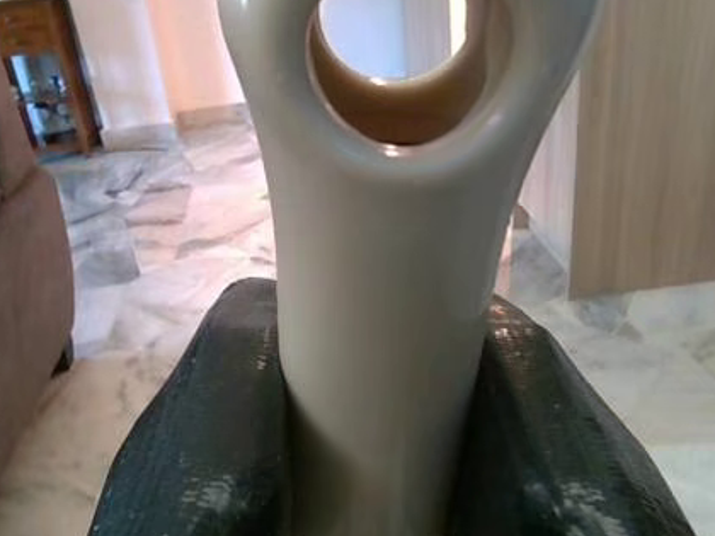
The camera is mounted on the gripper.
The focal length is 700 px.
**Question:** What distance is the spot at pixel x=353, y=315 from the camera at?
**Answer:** Judging by eye, the spot at pixel x=353, y=315 is 6.0 cm from the camera.

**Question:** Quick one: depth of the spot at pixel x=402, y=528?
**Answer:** Seen from the camera, the spot at pixel x=402, y=528 lies at a depth of 7.7 cm.

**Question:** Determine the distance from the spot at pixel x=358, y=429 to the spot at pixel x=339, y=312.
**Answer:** The real-world distance between the spot at pixel x=358, y=429 and the spot at pixel x=339, y=312 is approximately 1.3 cm.

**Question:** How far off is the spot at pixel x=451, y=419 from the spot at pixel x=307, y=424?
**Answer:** The Euclidean distance from the spot at pixel x=307, y=424 to the spot at pixel x=451, y=419 measures 1.4 cm.

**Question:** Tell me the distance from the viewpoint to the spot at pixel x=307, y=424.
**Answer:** The spot at pixel x=307, y=424 sits 6.9 cm from the camera.

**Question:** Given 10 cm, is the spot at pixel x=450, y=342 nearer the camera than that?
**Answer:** Yes

